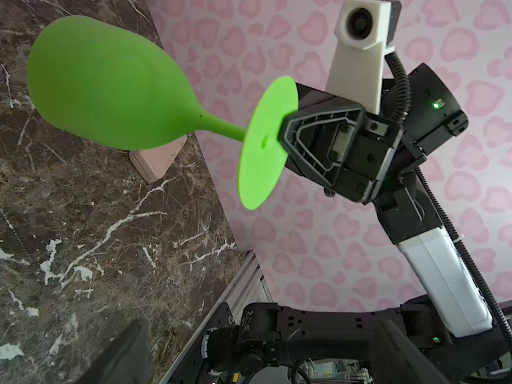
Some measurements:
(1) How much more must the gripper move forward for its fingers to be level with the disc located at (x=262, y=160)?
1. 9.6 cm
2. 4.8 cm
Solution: 1. 9.6 cm
